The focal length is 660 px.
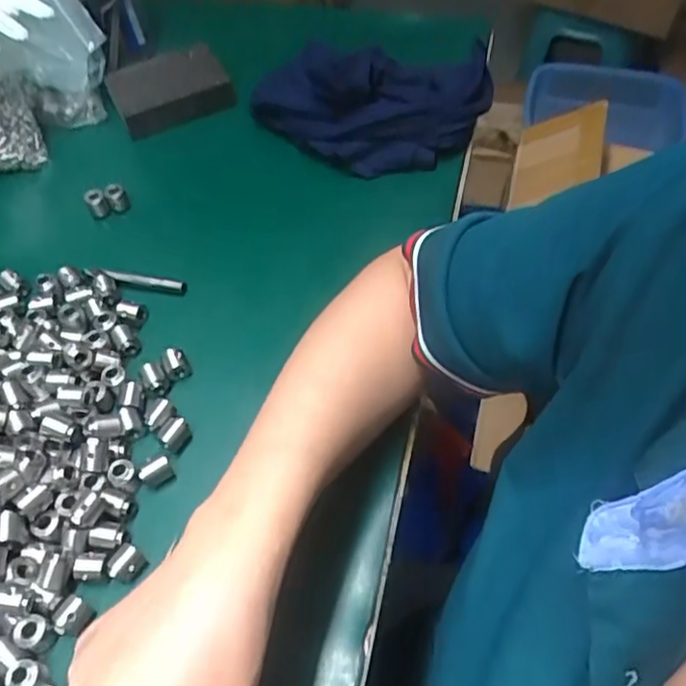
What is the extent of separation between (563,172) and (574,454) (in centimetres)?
45.3

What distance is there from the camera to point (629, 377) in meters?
0.233

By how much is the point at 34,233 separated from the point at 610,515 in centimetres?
58.7

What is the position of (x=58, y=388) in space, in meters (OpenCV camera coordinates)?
(-0.178, 0.028, 0.409)

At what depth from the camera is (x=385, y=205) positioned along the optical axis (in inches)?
22.03

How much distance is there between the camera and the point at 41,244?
0.637m

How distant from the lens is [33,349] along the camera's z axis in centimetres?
43.9

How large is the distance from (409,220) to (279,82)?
6.24 inches

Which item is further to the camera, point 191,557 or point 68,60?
point 68,60

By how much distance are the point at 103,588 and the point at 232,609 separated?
135mm

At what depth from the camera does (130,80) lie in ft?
1.999

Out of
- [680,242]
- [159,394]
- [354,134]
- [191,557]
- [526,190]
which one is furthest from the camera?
[526,190]

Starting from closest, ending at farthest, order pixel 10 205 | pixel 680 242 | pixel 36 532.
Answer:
1. pixel 680 242
2. pixel 36 532
3. pixel 10 205

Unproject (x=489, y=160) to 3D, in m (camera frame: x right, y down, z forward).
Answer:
(0.311, -0.387, 1.392)

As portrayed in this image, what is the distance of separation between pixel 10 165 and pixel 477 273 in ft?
1.447

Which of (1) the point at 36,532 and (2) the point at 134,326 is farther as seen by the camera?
(2) the point at 134,326

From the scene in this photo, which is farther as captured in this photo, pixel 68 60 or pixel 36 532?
pixel 68 60

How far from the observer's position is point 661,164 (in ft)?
0.823

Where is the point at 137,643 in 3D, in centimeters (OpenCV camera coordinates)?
(-7.9, 11.6, 25.3)

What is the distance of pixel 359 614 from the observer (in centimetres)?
34.7

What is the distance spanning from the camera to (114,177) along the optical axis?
0.647 m

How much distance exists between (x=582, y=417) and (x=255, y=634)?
154mm

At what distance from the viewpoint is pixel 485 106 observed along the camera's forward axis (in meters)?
0.536
